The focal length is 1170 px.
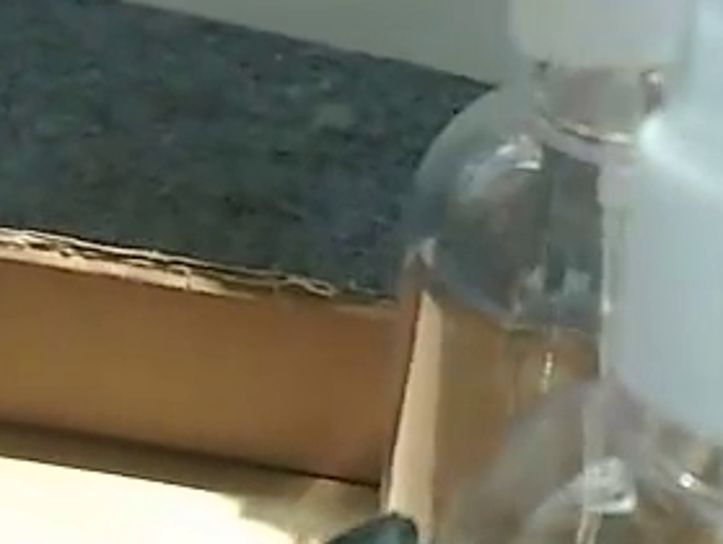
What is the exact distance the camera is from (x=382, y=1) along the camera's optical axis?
299mm

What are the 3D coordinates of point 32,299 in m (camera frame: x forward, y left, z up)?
(0.193, 0.051, -0.004)

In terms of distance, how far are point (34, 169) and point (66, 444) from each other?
0.080m

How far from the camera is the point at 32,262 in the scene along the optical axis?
18.9 cm

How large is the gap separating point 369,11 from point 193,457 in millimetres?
140

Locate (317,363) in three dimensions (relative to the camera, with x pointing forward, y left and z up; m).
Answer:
(0.189, 0.007, -0.015)

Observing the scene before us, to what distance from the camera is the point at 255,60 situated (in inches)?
11.92

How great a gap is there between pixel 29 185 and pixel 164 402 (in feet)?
0.267

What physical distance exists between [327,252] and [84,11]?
10.9 centimetres

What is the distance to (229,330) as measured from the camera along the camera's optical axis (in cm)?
18.9

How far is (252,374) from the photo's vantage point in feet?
0.633

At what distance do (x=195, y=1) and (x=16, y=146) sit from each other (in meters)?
0.069

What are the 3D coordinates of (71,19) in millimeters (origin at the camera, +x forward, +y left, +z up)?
(311, 72, 63)

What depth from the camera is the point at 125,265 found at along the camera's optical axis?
0.188 metres

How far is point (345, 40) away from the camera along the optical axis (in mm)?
308

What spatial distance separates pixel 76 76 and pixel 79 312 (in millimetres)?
115

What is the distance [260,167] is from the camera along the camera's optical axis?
271 millimetres

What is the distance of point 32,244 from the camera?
7.44 inches
